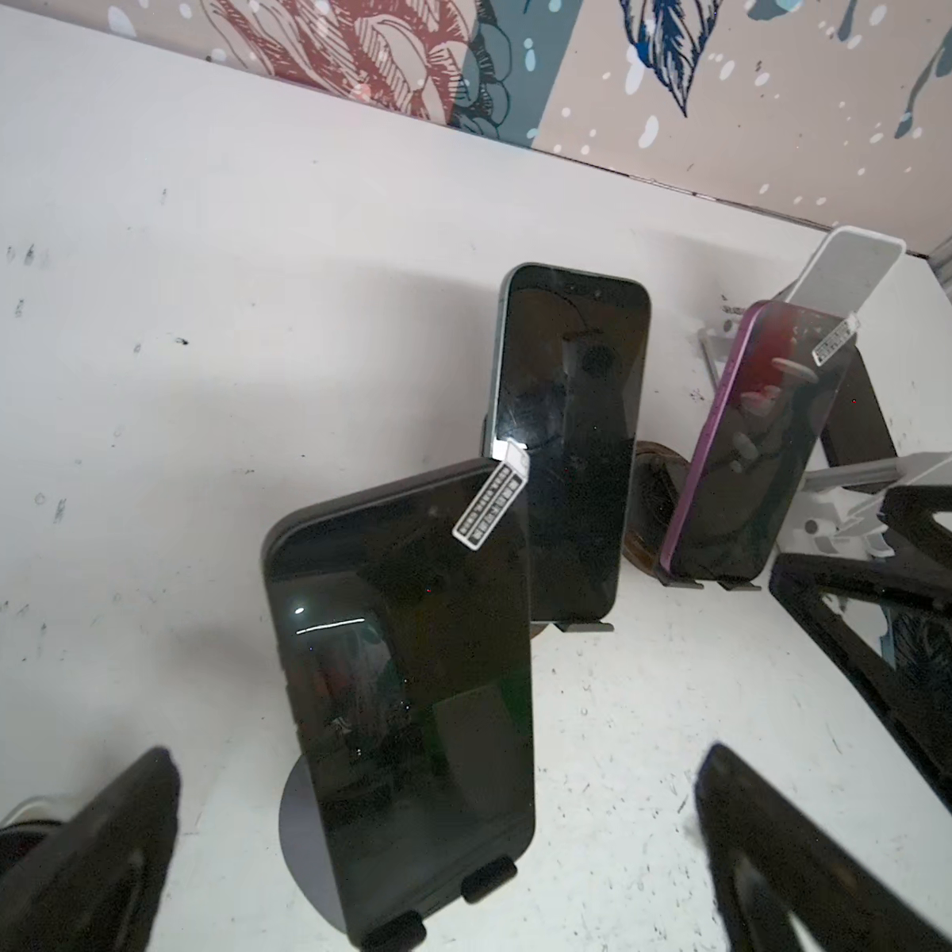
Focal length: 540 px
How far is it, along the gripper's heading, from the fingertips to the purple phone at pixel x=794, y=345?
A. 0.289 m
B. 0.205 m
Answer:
B
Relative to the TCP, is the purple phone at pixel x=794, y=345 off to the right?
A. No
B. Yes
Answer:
B
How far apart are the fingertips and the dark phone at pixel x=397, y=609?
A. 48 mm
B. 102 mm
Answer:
A
